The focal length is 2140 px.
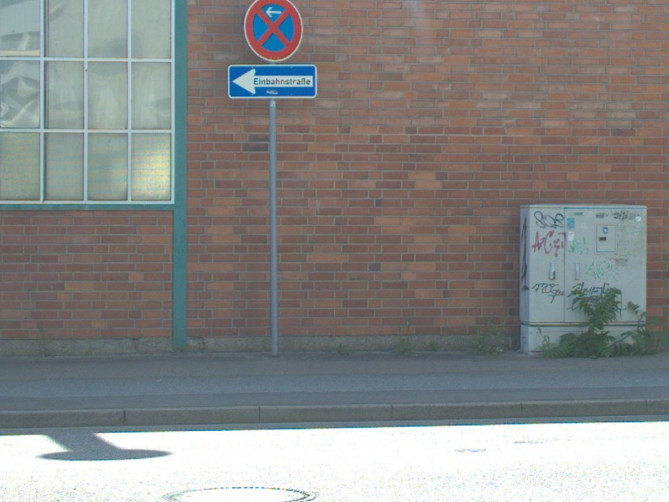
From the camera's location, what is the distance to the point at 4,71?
1929 cm

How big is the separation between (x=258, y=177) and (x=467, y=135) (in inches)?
78.4

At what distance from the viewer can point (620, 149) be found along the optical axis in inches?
792

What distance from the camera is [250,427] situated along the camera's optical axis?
1581cm

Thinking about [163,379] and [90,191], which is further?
[90,191]

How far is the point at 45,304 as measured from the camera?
19.4 metres

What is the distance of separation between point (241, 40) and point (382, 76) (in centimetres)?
132

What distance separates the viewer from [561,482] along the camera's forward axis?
11916mm

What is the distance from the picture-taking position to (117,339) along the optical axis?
19.5 metres

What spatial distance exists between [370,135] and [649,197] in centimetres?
274

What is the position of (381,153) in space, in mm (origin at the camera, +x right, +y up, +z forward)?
(434, 893, 19754)

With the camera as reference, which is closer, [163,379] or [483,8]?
[163,379]

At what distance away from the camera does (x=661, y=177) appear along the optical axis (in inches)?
794

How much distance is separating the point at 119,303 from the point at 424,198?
2969 mm

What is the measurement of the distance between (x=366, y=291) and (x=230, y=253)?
51.1 inches

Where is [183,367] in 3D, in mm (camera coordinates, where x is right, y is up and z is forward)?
(-1314, -1006, 18776)

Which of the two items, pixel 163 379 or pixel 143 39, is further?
pixel 143 39

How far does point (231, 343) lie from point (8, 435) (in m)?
4.61

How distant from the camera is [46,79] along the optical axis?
19324 millimetres

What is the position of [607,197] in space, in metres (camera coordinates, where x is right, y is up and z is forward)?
(2.56, 0.50, 20.09)

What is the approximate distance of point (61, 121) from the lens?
19.4 m
